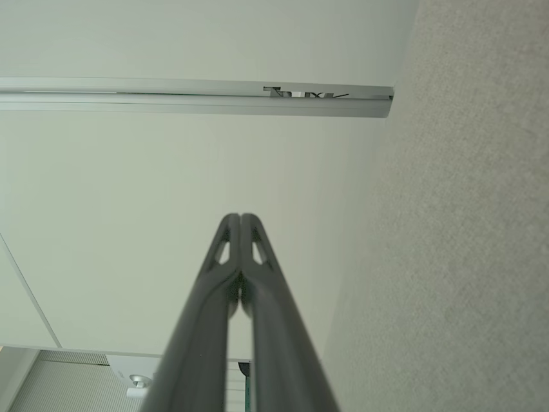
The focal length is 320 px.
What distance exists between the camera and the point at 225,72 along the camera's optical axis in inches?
24.48

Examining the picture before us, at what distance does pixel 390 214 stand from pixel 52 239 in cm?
92.8

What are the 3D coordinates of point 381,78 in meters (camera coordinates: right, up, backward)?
(0.208, 0.250, -0.636)

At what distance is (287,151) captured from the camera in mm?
713

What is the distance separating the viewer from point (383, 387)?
13.90 inches

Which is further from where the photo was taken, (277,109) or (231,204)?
(231,204)

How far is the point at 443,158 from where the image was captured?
0.833ft

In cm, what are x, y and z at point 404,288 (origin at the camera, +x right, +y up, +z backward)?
(12.3, -7.8, -31.1)

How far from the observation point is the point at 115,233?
84.8 cm

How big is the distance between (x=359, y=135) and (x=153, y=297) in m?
0.80

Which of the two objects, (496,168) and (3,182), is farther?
(3,182)

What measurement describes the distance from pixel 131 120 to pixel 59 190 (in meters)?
0.30

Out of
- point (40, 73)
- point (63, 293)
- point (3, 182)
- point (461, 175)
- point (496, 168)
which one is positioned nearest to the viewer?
point (496, 168)

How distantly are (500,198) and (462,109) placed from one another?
7.4 cm

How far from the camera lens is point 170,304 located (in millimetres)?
1022

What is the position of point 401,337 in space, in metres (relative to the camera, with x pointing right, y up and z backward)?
(0.121, -0.126, -0.312)

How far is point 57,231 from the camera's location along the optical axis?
84.0 cm

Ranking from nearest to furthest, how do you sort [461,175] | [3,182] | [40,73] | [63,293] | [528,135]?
1. [528,135]
2. [461,175]
3. [40,73]
4. [3,182]
5. [63,293]

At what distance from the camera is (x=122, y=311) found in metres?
1.04

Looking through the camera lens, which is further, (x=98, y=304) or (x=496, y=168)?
(x=98, y=304)

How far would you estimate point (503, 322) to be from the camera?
19.1 cm

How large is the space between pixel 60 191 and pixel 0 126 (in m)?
0.20

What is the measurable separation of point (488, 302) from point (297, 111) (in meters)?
0.53
